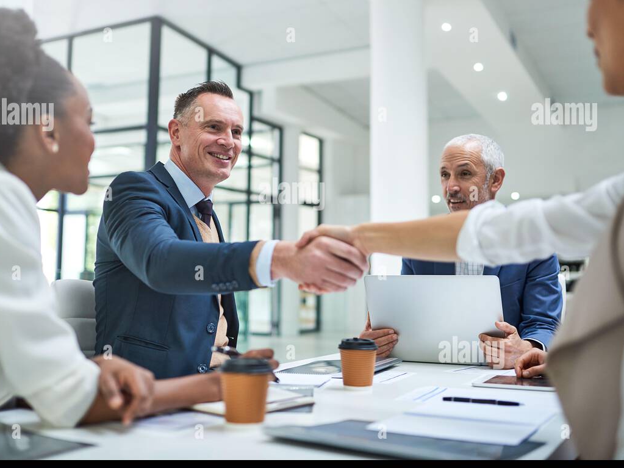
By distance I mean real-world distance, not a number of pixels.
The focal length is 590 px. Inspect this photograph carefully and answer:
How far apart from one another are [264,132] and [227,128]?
8.17 meters

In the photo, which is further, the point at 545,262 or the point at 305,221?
the point at 305,221

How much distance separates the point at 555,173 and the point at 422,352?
960cm

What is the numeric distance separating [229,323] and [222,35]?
6686 mm

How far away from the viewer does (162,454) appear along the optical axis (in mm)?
861

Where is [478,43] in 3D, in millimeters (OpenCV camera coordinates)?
(1903, -2186, 6751)

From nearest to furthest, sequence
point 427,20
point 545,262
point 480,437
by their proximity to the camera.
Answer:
point 480,437 < point 545,262 < point 427,20

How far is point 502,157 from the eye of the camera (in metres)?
2.74

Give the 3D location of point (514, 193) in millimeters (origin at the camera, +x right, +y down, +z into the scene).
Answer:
(3703, -751, 10881)

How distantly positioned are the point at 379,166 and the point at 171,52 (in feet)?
13.1

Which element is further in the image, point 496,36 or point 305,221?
point 305,221

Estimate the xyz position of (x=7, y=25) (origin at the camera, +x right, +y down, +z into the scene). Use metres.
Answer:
(-0.55, -0.38, 1.04)

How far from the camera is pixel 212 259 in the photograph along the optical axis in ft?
4.57

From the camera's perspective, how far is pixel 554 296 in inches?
90.4

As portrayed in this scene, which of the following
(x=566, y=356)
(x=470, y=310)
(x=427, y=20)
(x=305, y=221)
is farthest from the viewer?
(x=305, y=221)

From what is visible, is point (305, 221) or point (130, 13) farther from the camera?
point (305, 221)

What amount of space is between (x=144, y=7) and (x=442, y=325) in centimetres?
638

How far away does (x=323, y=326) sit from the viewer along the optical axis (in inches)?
486

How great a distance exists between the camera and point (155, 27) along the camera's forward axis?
734 cm

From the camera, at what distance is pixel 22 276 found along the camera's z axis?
91 centimetres

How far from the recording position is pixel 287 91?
9689 millimetres

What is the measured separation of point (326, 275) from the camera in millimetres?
1540

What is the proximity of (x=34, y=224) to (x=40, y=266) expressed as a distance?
0.08 meters
